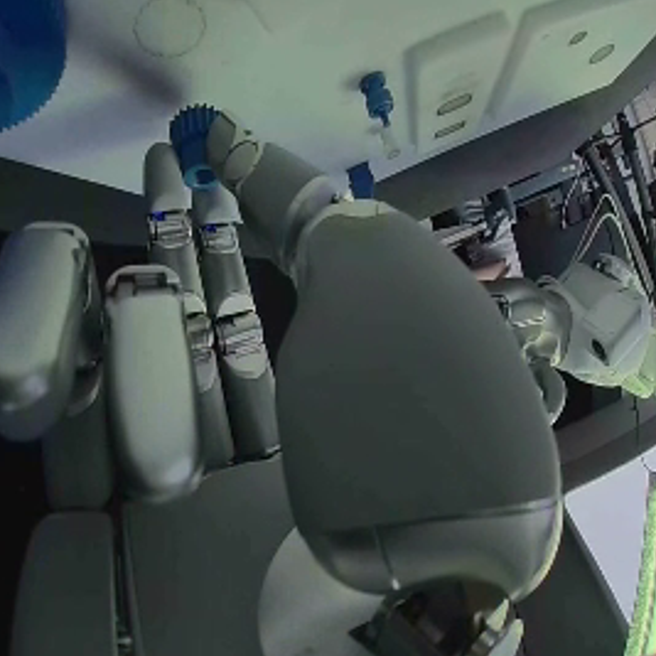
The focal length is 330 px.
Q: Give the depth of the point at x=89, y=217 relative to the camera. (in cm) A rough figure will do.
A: It's about 17 cm away.
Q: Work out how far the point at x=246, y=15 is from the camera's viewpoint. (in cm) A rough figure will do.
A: The camera is 8 cm from the point at x=246, y=15.
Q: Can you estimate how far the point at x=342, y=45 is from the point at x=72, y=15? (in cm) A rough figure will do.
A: It's about 10 cm.
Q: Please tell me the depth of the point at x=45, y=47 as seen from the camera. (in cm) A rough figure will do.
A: 5 cm or so.
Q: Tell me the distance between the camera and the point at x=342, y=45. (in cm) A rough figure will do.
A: Somewhere near 11 cm.
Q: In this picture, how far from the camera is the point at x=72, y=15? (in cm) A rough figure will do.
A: Roughly 6 cm.
